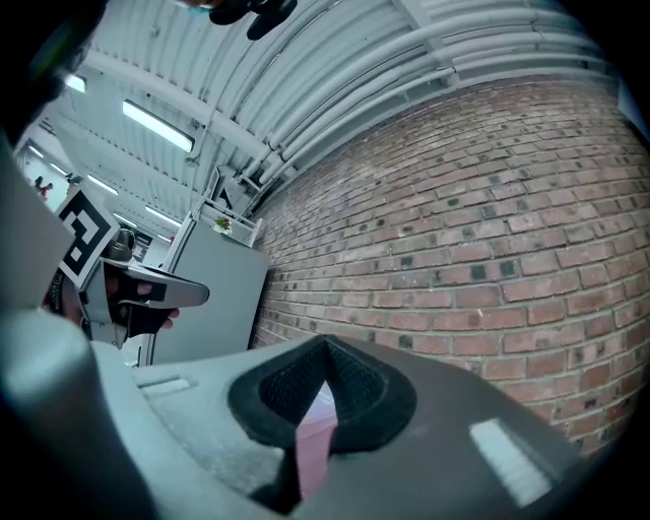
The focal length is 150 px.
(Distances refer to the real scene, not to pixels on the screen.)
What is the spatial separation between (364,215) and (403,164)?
32.0cm

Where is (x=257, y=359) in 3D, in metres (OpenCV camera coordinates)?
(-0.035, 0.051, 0.068)

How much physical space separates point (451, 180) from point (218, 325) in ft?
4.008

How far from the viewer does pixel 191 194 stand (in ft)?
7.354

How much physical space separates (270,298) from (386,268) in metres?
0.728

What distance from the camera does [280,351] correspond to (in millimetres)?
78

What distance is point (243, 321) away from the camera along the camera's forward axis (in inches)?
30.96

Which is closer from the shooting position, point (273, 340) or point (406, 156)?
point (406, 156)

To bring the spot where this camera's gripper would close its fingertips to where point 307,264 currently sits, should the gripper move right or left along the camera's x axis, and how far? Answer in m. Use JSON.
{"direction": "left", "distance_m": 0.084}

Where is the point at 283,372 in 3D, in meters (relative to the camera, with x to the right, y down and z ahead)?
(-0.020, 0.055, 0.063)

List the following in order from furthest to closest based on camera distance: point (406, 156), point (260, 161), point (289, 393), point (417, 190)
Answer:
point (260, 161)
point (406, 156)
point (417, 190)
point (289, 393)

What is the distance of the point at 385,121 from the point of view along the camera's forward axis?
858 millimetres

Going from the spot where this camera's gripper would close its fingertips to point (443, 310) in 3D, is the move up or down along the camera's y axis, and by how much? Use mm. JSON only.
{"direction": "down", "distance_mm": 77}

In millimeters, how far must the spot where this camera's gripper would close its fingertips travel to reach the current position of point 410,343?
380

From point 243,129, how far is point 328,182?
1.379 meters

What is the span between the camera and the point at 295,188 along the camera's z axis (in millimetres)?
1425

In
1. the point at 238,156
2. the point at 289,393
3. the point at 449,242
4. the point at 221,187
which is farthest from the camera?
the point at 221,187

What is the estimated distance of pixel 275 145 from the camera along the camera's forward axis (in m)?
1.188

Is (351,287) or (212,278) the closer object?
(351,287)

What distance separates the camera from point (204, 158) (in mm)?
1719

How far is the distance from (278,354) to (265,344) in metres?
0.883

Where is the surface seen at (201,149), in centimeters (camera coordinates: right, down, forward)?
(-157.5, -140.7, 139.8)

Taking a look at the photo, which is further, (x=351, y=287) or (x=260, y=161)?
(x=260, y=161)

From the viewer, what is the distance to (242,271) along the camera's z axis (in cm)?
82.2

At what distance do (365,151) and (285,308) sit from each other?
106.0 centimetres

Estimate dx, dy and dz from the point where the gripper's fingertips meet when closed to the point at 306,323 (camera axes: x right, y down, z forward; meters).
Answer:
(-0.074, 0.224, 0.530)

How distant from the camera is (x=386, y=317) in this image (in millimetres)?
426
